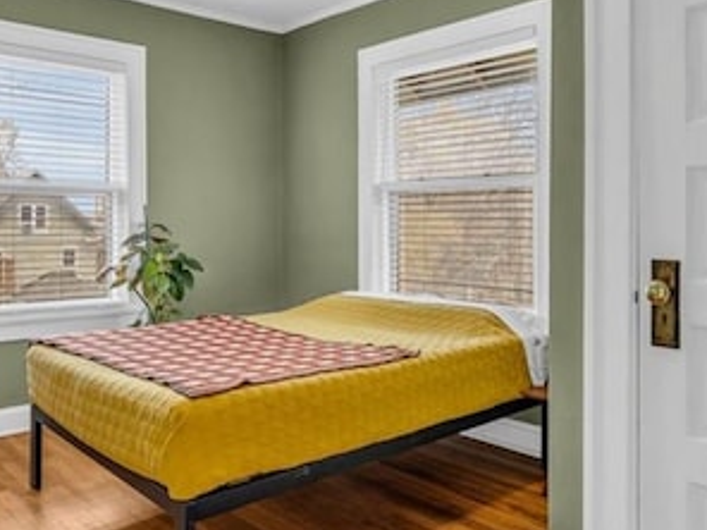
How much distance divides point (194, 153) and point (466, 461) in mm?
2489

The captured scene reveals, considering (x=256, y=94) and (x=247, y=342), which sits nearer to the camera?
(x=247, y=342)

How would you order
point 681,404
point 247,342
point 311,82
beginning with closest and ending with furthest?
point 681,404 < point 247,342 < point 311,82

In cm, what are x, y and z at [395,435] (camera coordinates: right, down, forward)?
(15, 62, 265)

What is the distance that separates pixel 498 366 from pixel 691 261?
1.52 metres

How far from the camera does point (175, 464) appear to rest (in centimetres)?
205

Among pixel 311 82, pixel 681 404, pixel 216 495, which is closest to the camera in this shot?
pixel 681 404

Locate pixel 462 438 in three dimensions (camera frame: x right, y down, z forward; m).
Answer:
(0.57, 0.90, 3.81)

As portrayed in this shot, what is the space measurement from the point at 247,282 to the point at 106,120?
1410 millimetres

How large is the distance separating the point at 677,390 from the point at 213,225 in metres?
3.42

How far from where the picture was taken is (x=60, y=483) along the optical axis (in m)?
3.09

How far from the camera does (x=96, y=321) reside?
4092 millimetres

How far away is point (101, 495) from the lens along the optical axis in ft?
9.68

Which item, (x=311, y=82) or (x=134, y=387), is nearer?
(x=134, y=387)

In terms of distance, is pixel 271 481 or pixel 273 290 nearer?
pixel 271 481

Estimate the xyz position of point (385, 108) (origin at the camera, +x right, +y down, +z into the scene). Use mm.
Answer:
(190, -951, 4227)

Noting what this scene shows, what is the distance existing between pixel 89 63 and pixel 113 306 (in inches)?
55.5

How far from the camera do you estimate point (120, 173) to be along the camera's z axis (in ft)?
13.7

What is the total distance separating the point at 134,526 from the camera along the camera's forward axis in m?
2.66

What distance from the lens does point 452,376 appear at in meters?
2.86

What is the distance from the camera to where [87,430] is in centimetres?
247

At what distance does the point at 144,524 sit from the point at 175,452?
0.80m

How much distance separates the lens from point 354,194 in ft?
14.4
